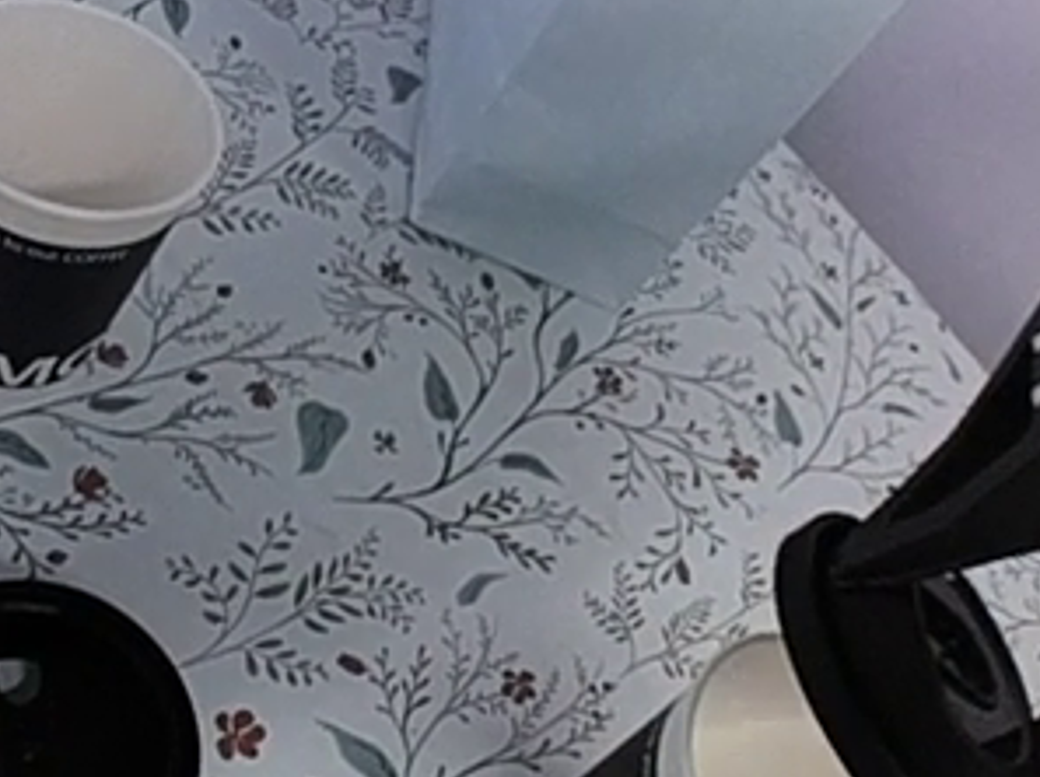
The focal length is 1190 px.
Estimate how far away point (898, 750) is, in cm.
21.6
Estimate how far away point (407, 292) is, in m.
0.50
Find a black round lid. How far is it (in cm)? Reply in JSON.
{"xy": [26, 701], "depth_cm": 30.7}
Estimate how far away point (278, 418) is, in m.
0.42
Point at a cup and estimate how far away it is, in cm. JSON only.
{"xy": [71, 127], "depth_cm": 36.2}
